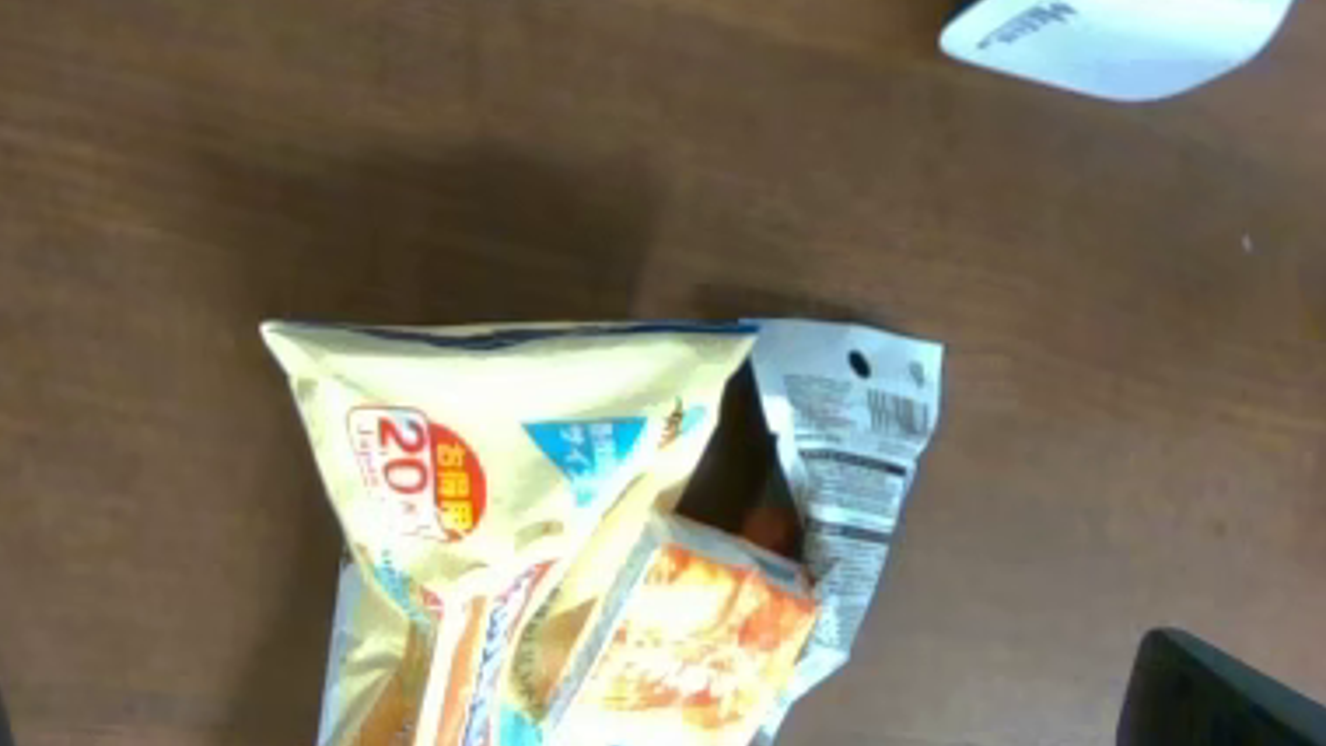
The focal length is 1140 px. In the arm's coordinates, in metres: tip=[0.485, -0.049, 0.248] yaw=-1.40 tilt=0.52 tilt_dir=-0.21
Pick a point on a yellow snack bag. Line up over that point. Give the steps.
Yellow snack bag: at (512, 436)
Going straight down, the gripper lands at: (411, 457)
Gap right in the image ≈ 0.025 m
Gap up in the image ≈ 0.004 m
Image right, in the arm's axes = (cos(yaw), sin(yaw)) = (cos(-1.40), sin(-1.40)) = (0.170, -0.985)
Image up, in the arm's axes = (-sin(yaw), cos(yaw)) = (0.985, 0.170)
Move = gap right * image right + gap up * image up = 0.025 * (0.170, -0.985) + 0.004 * (0.985, 0.170) = (0.008, -0.024) m
Target = tip + move = (0.485, -0.049) + (0.008, -0.024) = (0.493, -0.073) m
Distance to move = sqrt(0.008^2 + (-0.024)^2) = 0.025 m
Lined up before moving (within 0.02 m)? 0.025 >= 0.02, so no
